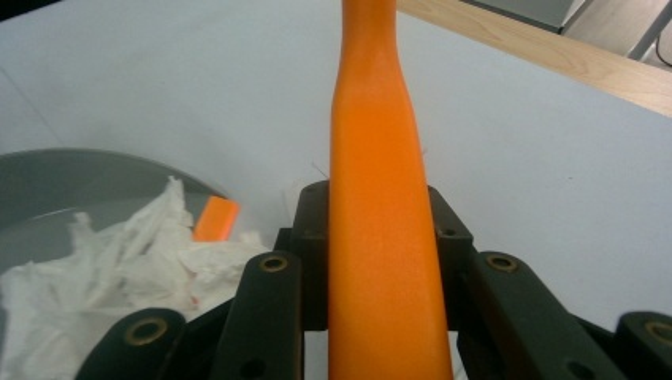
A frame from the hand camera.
How far away does the spot at pixel 281,32 sit from the point where this was shot? Answer: about 31.0cm
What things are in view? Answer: A long orange handle in a black gripper, a grey round container, crumpled white tissue-like material and a small orange block on a white surface with a wooden edge.
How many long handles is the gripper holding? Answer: The gripper is holding one long handle.
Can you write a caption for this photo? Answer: A black robot gripper holds an orange handle above a white tabletop, beside a grey container and crumpled white material.
